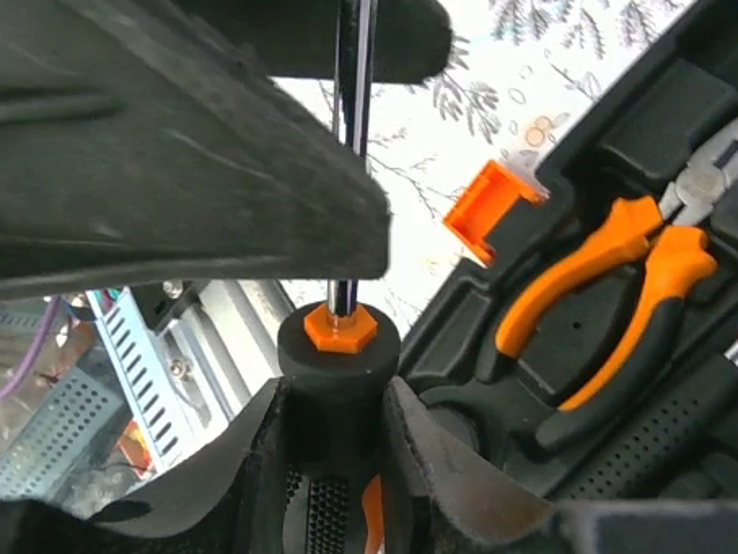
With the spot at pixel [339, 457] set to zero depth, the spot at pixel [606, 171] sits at 4.6 in.
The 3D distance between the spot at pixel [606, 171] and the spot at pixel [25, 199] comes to 8.5 in.
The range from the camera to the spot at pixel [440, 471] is 3.4 in.
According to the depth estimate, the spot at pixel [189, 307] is 15.4 in from the camera.
